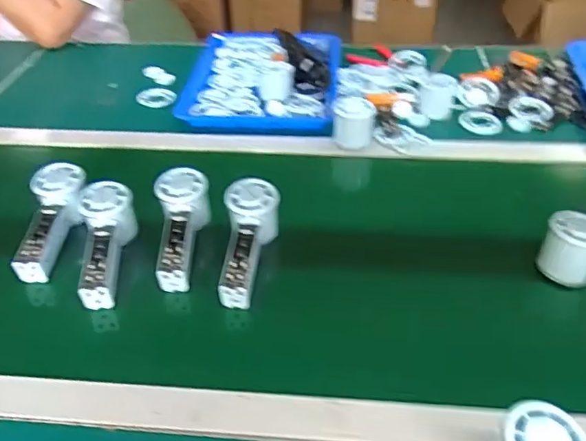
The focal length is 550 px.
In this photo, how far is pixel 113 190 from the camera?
25.30 inches

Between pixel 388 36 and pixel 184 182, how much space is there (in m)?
2.389

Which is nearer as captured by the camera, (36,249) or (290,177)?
(36,249)

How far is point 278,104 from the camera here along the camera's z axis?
34.66 inches

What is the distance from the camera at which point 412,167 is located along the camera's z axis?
2.679 feet

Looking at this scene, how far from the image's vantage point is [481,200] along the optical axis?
818 millimetres

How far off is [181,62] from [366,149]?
1.434ft

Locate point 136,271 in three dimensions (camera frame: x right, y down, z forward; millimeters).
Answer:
(-195, 64, 681)

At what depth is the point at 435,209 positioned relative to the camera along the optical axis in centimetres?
83.7

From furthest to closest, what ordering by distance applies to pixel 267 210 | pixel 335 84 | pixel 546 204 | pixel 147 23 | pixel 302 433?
pixel 147 23, pixel 335 84, pixel 546 204, pixel 267 210, pixel 302 433

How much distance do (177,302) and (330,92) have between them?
456 mm

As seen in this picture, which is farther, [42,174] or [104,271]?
[42,174]

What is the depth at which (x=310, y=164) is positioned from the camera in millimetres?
839

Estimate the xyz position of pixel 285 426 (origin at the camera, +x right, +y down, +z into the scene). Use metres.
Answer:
(-0.007, 0.181, 0.480)

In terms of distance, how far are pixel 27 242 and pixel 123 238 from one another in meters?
0.103

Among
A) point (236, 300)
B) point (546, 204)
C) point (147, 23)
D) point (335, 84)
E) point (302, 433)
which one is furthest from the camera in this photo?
point (147, 23)

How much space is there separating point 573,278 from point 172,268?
418 millimetres

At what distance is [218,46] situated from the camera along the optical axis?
104.3cm

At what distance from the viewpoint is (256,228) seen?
604mm

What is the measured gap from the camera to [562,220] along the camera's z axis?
22.49 inches

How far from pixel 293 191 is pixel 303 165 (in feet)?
0.140

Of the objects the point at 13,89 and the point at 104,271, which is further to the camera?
the point at 13,89

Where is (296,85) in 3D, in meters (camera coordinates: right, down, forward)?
(0.005, -0.223, 0.907)
